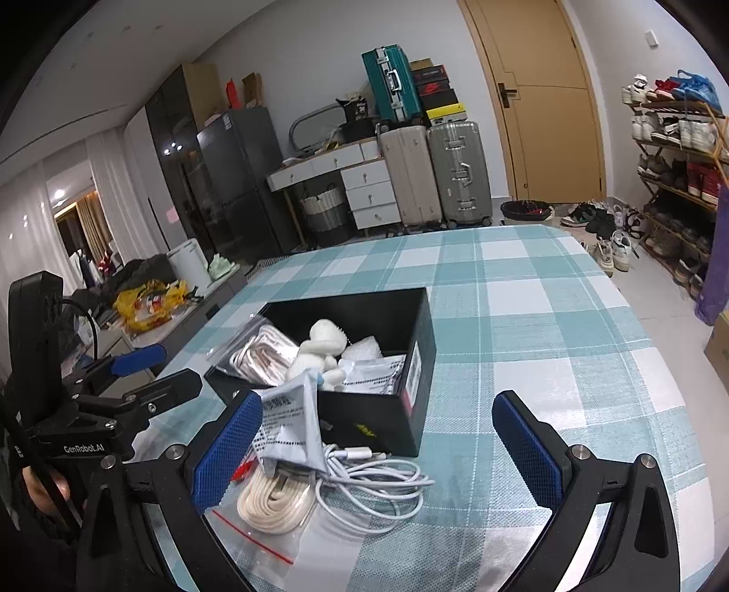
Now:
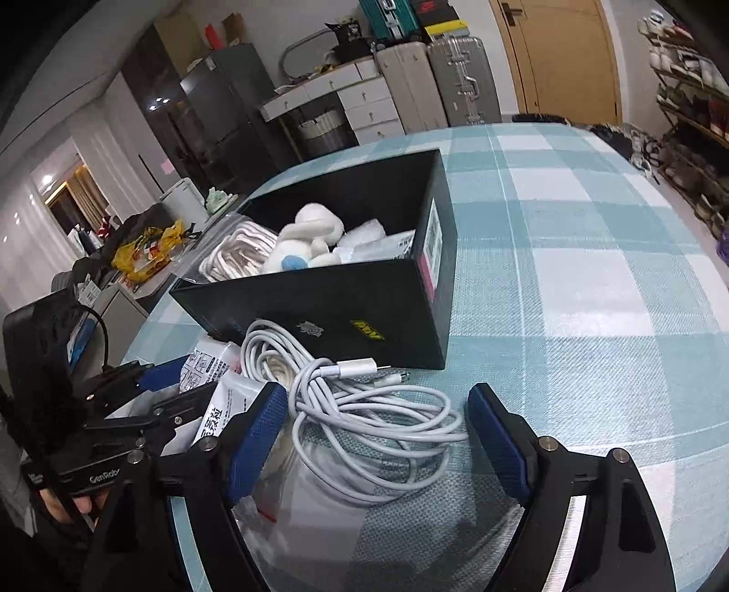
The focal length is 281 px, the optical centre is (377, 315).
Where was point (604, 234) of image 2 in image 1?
[557, 345]
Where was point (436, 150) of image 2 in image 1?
[423, 288]
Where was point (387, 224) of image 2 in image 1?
[382, 341]
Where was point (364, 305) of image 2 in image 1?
[365, 415]
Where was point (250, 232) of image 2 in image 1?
[272, 336]
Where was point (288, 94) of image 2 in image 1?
[294, 167]
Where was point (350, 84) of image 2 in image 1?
[353, 164]
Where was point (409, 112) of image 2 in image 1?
[406, 196]
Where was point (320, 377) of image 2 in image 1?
[334, 457]
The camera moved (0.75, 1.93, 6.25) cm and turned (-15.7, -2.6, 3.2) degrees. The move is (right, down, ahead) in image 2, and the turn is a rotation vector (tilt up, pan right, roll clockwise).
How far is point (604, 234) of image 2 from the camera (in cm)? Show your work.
In image 1: (557, 345)
Lens distortion: too large to triangulate
Estimated depth ≈ 16.1 cm
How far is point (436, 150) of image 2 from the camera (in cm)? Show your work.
In image 1: (423, 288)
Lens distortion: too large to triangulate
Estimated depth ≈ 15.5 cm
